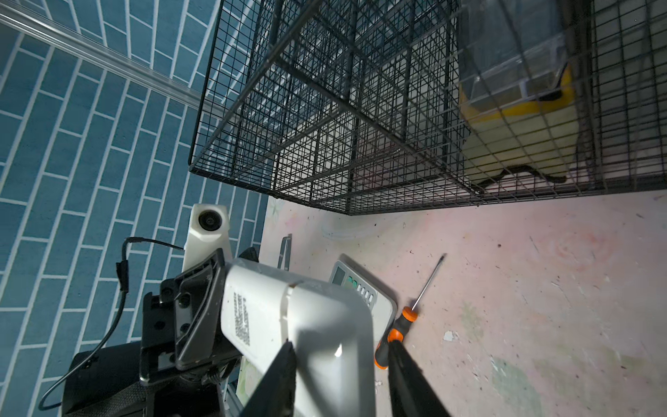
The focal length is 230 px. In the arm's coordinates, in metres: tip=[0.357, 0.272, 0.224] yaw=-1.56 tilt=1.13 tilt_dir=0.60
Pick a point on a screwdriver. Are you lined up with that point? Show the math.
Screwdriver: at (406, 319)
Spot straight below the gripper: (336, 352)
Offset right in the picture ≈ -0.099 m (as if seen from straight overhead; perspective puts the point's pixel right of the landing spot)
Offset up in the picture ≈ 0.011 m
Picture right, in the arm's axes = (cos(yaw), sin(yaw)) = (cos(-1.56), sin(-1.56)) = (0.011, -1.000)
Picture up, in the arm's axes = (-sin(yaw), cos(yaw)) = (1.000, 0.011)
Move = offset right · picture right + offset up · picture up = -0.099 · (0.011, -1.000) + 0.011 · (1.000, 0.011) = (0.010, 0.099) m
New position = tip + move = (0.357, 0.272) + (0.010, 0.099) = (0.367, 0.371) m
Distance to move = √(0.010² + 0.099²) = 0.100 m
Lined up (within 0.02 m)? 0.100 ≥ 0.02, so no
